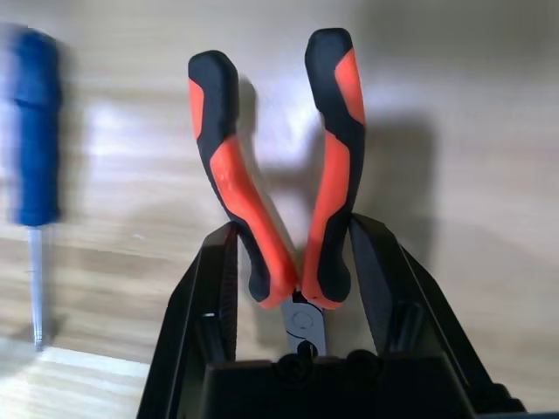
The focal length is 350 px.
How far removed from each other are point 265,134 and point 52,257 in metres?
0.14

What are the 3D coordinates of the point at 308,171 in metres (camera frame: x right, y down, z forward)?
(0.016, -0.018, 0.161)

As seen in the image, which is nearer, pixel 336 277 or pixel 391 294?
pixel 391 294

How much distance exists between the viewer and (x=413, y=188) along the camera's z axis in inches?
6.00

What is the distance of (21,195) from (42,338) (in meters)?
0.09

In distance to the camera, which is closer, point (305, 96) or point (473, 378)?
point (473, 378)

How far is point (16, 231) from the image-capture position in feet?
0.65

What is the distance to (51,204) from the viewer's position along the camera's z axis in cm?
18.4

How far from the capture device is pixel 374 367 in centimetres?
6.3

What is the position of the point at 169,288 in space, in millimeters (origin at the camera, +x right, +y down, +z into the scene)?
(-57, 43, 186)

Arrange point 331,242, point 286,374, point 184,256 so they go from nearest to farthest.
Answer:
point 286,374 → point 331,242 → point 184,256

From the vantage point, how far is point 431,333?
80mm

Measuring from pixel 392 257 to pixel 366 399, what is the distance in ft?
0.16

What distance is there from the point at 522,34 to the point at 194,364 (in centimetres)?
16.8

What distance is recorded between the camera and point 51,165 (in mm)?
180

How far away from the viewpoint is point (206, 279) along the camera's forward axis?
9.4 cm

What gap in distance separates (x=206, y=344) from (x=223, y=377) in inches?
0.89

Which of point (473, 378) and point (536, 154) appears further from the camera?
point (536, 154)

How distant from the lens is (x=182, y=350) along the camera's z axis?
0.247 ft

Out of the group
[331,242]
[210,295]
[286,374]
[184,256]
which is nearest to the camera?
[286,374]

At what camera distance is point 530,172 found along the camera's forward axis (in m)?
0.14

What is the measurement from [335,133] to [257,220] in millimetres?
40

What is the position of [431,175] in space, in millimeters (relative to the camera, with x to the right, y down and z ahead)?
(69, -15, 150)
